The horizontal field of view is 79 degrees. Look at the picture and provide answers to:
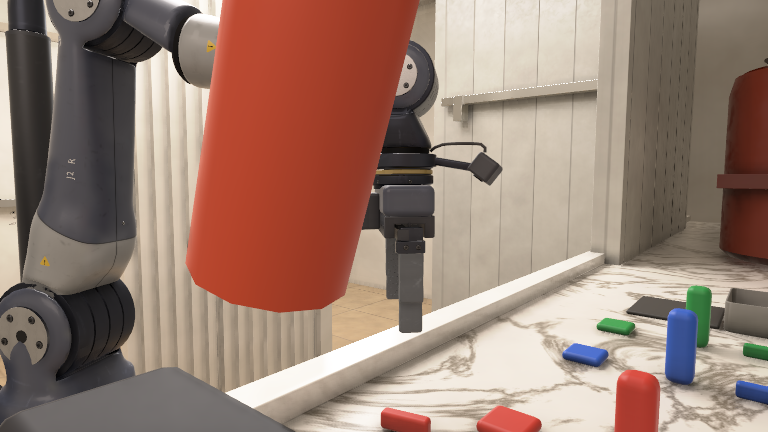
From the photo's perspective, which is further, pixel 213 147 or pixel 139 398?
pixel 139 398

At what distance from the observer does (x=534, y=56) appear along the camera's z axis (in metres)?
2.604

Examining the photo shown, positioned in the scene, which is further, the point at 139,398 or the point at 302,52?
the point at 139,398

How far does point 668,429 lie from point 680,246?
58.14 inches

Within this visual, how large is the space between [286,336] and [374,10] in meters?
2.277

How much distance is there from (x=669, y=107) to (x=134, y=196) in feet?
7.129

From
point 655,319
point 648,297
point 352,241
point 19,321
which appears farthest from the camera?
point 648,297

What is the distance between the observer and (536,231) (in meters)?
2.659

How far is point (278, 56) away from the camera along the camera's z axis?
0.333 feet

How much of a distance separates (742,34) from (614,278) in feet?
9.173

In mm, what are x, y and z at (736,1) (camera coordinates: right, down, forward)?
(2238, -1362, 2963)

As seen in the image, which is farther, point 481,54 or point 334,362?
point 481,54

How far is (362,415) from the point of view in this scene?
48.7 cm

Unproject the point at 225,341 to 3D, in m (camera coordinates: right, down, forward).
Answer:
(-0.722, 0.572, 2.126)

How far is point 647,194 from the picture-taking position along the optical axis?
1567 millimetres

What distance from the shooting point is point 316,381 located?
0.502m

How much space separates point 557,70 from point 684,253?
1344 mm

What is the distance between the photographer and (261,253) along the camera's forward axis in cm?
11.5

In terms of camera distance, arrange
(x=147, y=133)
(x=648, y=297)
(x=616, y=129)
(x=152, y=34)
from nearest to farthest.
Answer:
(x=152, y=34), (x=648, y=297), (x=616, y=129), (x=147, y=133)

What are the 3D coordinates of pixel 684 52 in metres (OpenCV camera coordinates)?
(1.275, -0.694, 1.980)

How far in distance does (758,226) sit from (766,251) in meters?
0.070

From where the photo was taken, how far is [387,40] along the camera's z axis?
0.355 ft

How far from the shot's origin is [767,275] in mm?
1200
